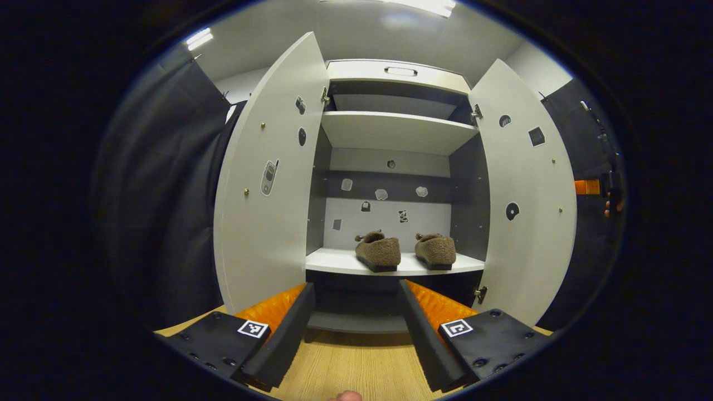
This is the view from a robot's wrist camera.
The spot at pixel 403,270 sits 0.384 meters from the camera.
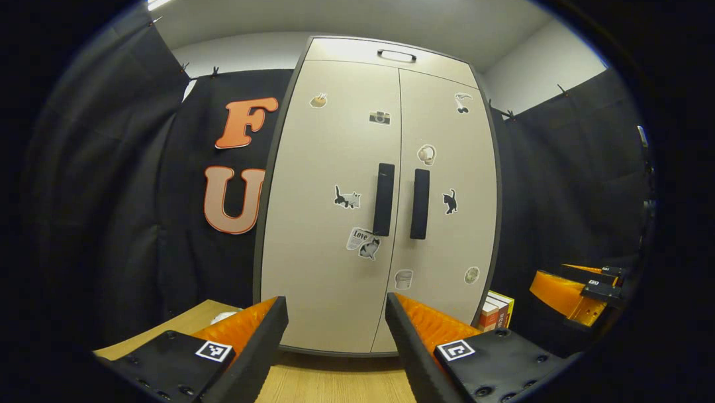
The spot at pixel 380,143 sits 0.409 meters from the camera.
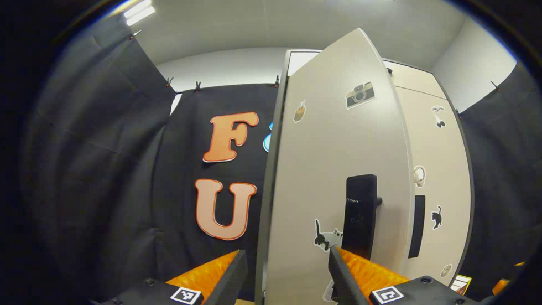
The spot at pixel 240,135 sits 0.903 meters from the camera.
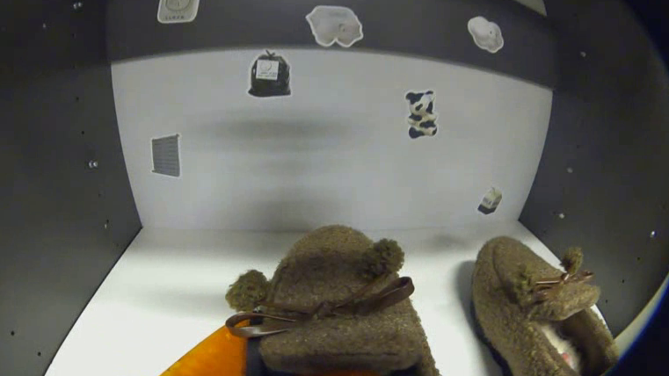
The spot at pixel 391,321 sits 0.103 meters from the camera.
